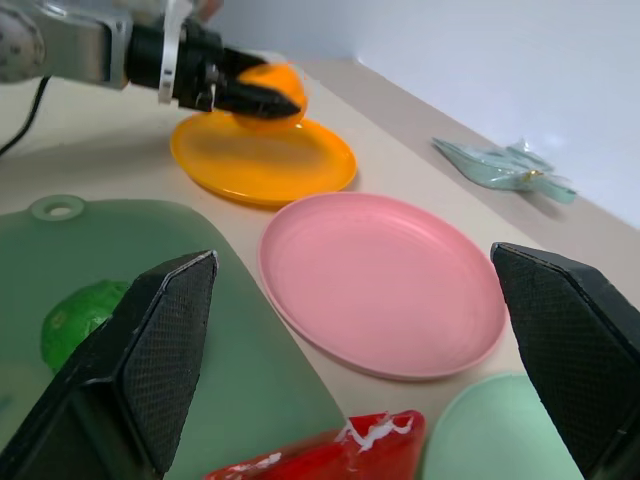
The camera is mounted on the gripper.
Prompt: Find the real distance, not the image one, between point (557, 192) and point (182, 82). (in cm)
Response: 50.6 centimeters

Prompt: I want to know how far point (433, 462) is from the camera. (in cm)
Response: 21.3 centimeters

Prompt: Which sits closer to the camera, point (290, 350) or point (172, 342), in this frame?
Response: point (172, 342)

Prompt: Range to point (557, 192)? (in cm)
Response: 54.8 centimeters

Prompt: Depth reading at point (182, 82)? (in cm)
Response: 32.6 centimeters

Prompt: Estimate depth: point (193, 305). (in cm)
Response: 8.5 centimeters

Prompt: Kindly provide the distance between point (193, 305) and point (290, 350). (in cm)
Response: 19.3 centimeters

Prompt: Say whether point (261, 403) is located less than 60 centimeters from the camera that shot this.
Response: yep

